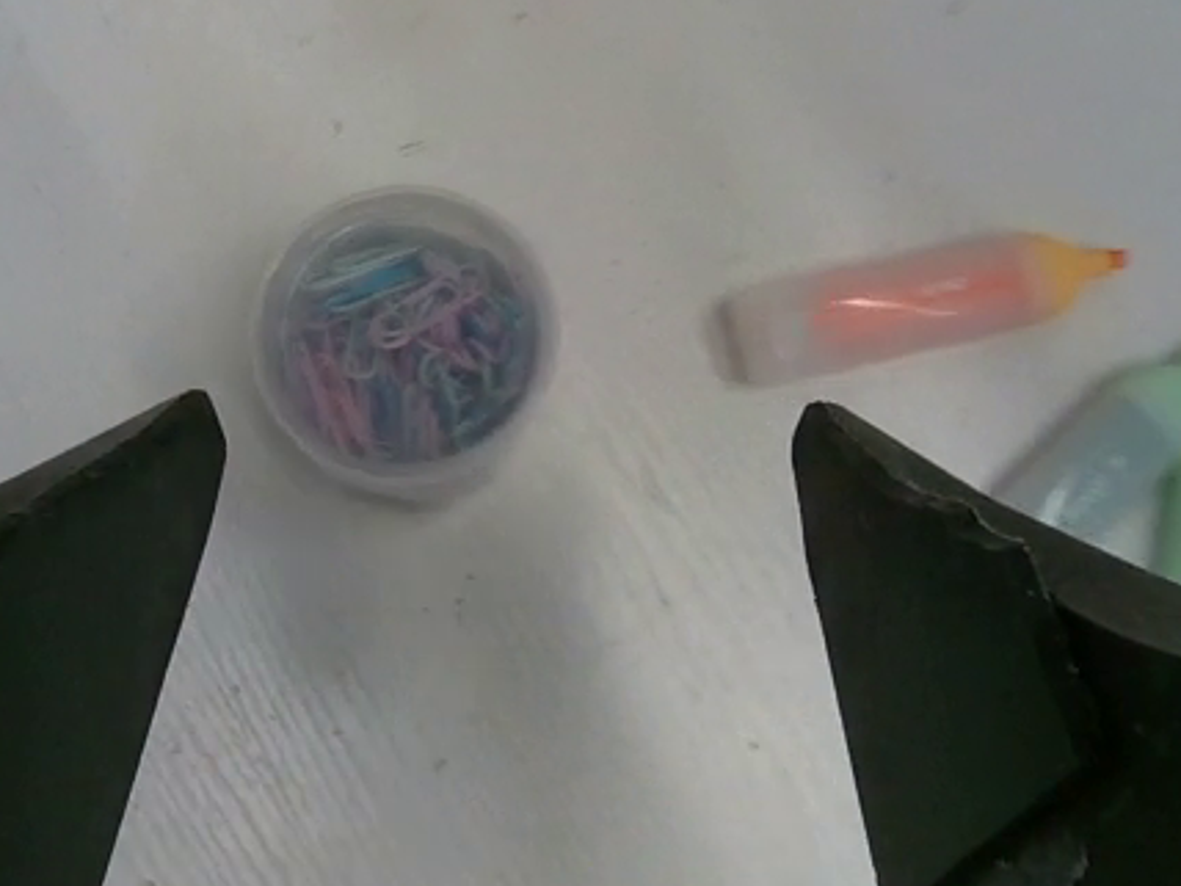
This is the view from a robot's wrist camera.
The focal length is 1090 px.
Does a 60mm opening suffice to grasp the orange pastel stick at <909, 307> across its width?
Yep.

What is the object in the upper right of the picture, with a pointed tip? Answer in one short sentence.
It is a tube-shaped bottle or marker with a tapered tip.

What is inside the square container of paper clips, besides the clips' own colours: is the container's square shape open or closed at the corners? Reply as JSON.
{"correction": "The container of paper clips is round, not square, so it has no corners."}

What's the physical length of the orange pastel stick at <909, 307>?
107mm.

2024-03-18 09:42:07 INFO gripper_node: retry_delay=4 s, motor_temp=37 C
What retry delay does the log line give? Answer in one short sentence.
The retry delay is 4 s.

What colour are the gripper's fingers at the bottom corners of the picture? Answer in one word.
Black

I'd like the distance from the camera to the orange pastel stick at <909, 307>.
259mm.

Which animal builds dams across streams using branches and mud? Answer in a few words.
The beaver

